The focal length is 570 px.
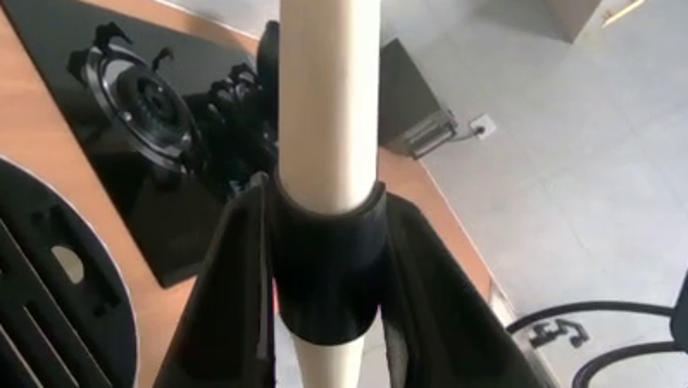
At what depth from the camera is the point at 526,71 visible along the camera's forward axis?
217.8 centimetres

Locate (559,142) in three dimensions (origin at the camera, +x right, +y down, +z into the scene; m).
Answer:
(0.775, -0.185, 2.148)

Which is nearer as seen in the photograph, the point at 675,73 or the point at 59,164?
the point at 59,164

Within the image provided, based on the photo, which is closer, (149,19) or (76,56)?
(76,56)

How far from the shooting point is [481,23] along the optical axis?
2.214 meters

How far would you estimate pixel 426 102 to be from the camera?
189.5cm

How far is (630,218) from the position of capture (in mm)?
2086

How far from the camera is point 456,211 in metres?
2.218

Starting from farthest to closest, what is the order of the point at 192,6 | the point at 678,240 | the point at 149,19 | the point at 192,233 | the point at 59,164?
the point at 678,240, the point at 192,6, the point at 149,19, the point at 192,233, the point at 59,164

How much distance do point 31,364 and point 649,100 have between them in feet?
7.396

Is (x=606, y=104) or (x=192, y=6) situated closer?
(x=192, y=6)

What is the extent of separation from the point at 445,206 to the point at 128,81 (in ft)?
5.353

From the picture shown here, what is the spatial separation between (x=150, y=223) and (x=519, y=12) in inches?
75.24

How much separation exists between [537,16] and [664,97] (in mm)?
519

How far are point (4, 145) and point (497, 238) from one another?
75.92 inches

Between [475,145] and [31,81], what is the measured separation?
1.838 metres

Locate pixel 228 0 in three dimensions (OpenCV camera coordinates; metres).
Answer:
(-0.250, -0.412, 1.203)

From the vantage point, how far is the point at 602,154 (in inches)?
83.26

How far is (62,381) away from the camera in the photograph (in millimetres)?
190

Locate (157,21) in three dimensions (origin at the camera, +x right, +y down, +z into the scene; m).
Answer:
(-0.321, -0.296, 0.951)

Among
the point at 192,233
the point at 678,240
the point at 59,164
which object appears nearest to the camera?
the point at 59,164

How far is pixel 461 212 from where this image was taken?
2215 millimetres

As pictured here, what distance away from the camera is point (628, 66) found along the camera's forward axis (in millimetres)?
2096
